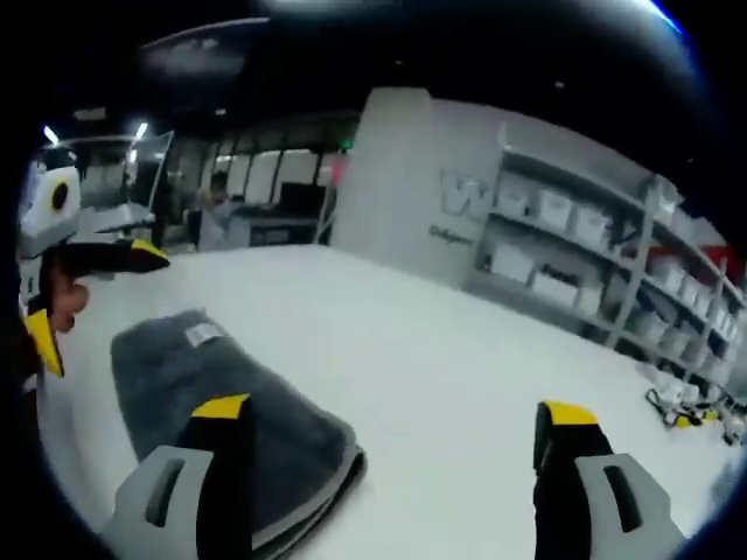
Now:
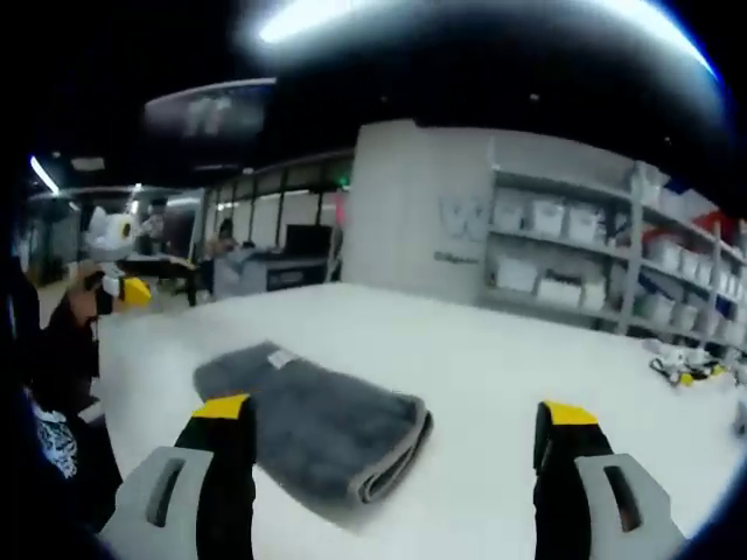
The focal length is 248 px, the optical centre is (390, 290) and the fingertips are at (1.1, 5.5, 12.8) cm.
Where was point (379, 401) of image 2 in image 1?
[292, 420]
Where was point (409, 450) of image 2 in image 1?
[321, 507]
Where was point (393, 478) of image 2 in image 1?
[294, 541]
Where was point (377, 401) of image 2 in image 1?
[289, 419]
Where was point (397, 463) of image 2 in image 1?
[300, 524]
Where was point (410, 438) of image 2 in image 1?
[326, 490]
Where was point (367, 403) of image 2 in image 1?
[277, 419]
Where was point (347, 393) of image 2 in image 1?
[259, 399]
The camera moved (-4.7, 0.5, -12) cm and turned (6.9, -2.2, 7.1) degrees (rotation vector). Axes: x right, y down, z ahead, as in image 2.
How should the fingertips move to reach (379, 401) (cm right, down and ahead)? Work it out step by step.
In image 1: (292, 420)
Lens distortion: too large to triangulate
Depth by eye: about 29.7 cm
Right of the camera: about -1.3 cm
Down from the camera: about 14.4 cm
Offset = (right, down, depth) - fingertips = (-1.3, 14.4, 29.7) - (1.1, 5.5, 12.8) = (-2.4, 8.9, 16.9) cm
Between the fingers? no
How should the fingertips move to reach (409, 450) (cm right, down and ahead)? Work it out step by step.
In image 1: (321, 507)
Lens distortion: too large to triangulate
Depth by eye: about 22.8 cm
Right of the camera: about 2.1 cm
Down from the camera: about 17.4 cm
Offset = (right, down, depth) - fingertips = (2.1, 17.4, 22.8) - (1.1, 5.5, 12.8) = (1.0, 11.9, 10.0) cm
Between the fingers? no
